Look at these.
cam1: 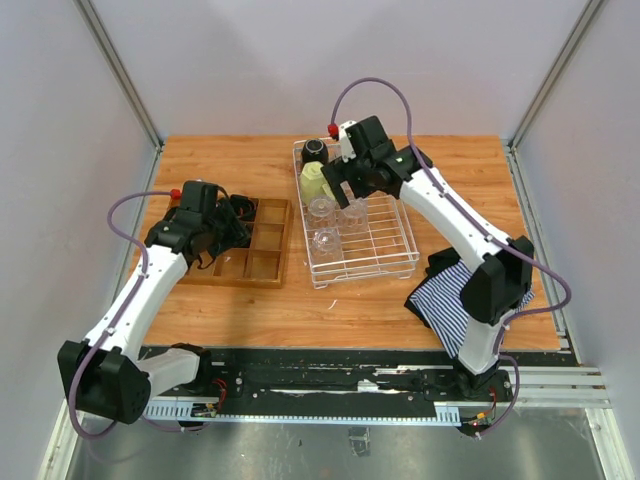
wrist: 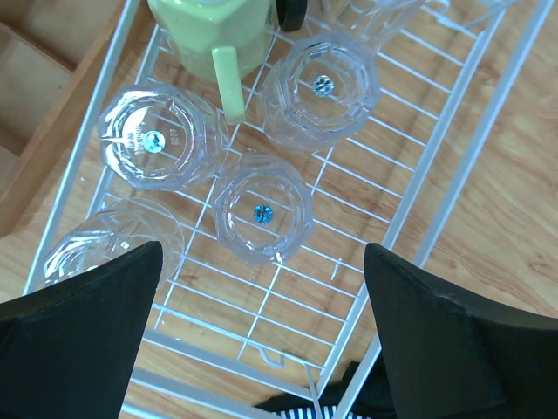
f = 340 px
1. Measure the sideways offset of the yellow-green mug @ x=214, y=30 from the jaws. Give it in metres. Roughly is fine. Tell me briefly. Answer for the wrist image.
The off-center distance of the yellow-green mug @ x=214, y=30 from the gripper centerline is 0.03 metres left.
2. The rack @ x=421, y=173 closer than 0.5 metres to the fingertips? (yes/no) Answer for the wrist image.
yes
